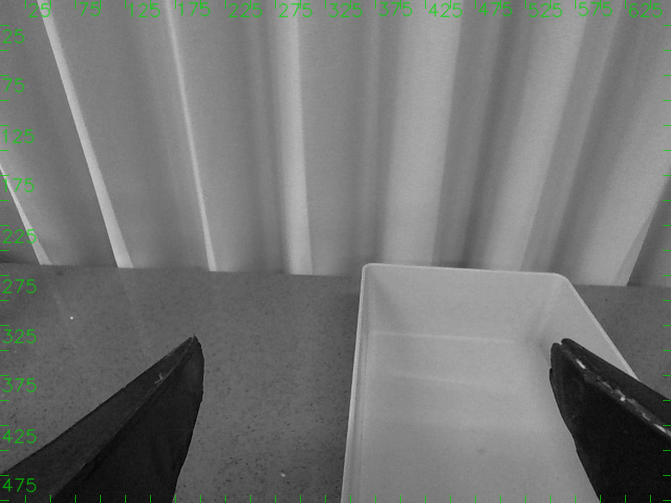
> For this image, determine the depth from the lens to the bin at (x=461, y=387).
18.8 inches
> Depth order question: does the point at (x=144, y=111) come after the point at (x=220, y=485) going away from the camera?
yes
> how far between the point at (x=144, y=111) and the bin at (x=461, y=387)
22.4 inches
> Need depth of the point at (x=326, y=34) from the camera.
20.5 inches
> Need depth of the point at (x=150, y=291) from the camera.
25.9 inches
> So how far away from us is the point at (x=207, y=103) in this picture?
22.4 inches
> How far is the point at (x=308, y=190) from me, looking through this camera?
24.6 inches
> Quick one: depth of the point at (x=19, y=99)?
23.5 inches
